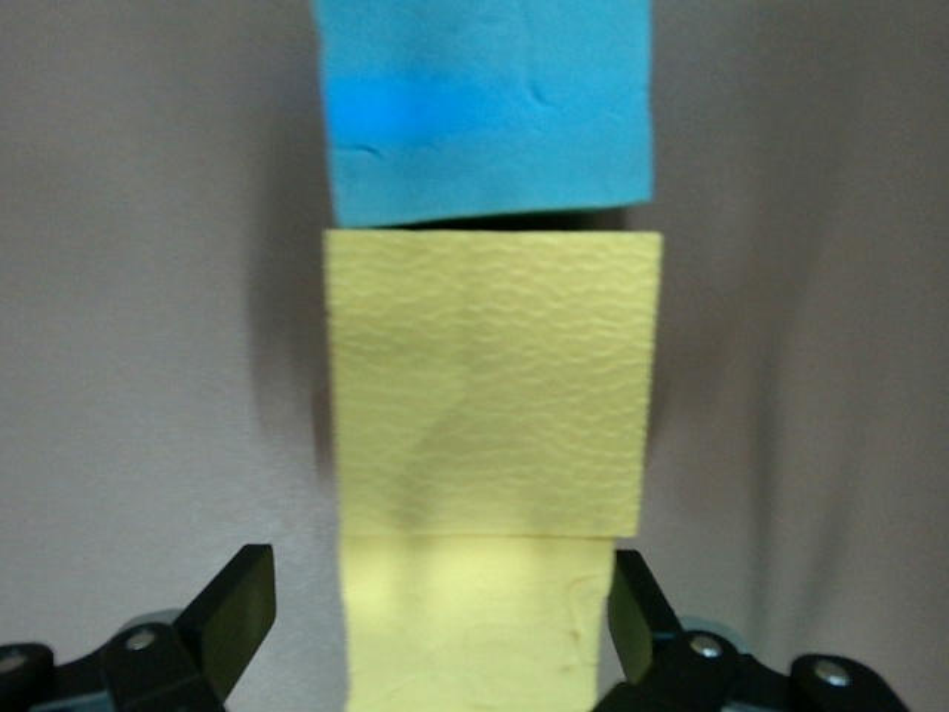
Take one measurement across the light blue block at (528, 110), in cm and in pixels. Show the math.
Actual span: about 5.7 cm
Opposite edges: (326, 113), (648, 109)
Apparent span = sqrt((648 - 326)^2 + (113 - 109)^2) = 322 px
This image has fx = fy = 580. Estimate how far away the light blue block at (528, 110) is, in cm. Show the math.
Depth = focal length * actual span / apparent span = 580 * 5.7 / 322 = 10.3 cm
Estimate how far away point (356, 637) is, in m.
0.121
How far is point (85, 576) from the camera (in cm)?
17.8
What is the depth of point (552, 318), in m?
0.105
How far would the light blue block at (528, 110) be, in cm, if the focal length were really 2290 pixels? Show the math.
Depth = focal length * actual span / apparent span = 2290 * 5.7 / 322 = 40.5 cm
